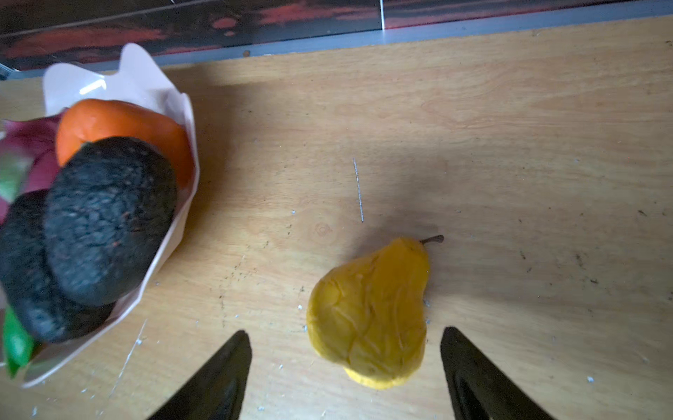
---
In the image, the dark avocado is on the left.
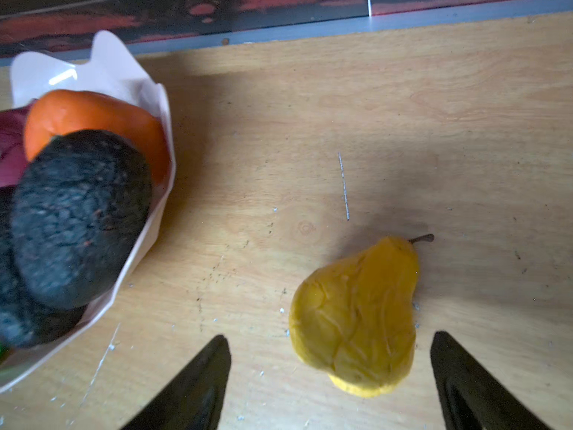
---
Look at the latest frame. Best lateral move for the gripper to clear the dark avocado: right.
